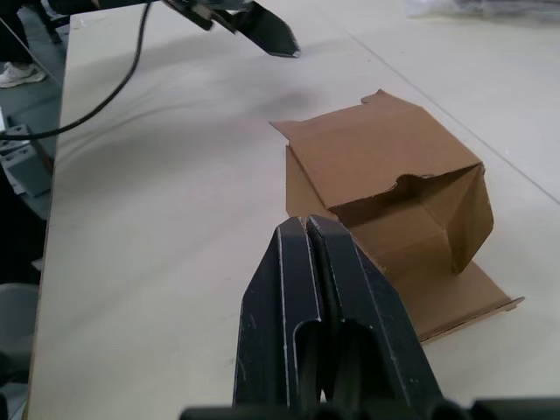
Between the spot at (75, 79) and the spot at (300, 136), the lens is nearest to the spot at (300, 136).
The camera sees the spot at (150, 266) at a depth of 0.251 m.
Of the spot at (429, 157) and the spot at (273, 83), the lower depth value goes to the spot at (429, 157).
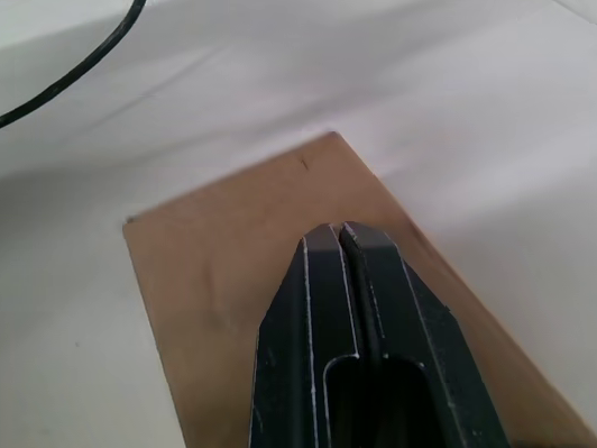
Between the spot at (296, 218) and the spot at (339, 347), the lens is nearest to the spot at (339, 347).
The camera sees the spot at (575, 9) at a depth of 0.255 m.
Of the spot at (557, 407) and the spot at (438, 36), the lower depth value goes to the spot at (557, 407).
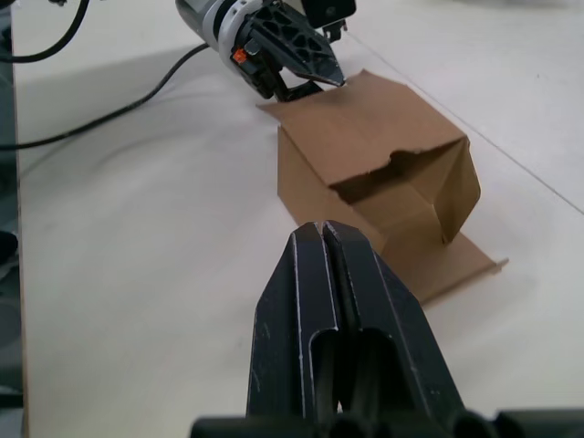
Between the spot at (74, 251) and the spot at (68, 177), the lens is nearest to the spot at (74, 251).
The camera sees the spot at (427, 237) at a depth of 0.249 m.
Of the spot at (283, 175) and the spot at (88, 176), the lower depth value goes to the spot at (283, 175).
